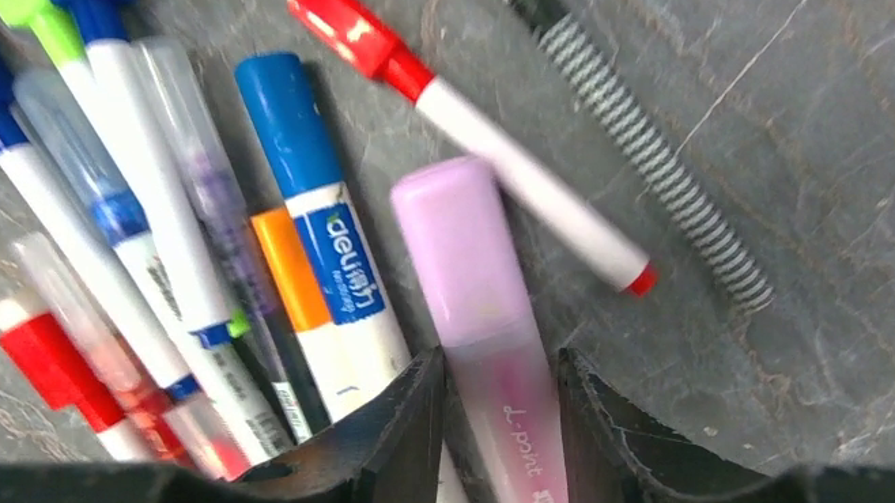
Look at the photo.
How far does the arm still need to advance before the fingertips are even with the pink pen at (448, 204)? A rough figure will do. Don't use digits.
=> sixteen millimetres
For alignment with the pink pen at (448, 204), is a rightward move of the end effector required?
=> no
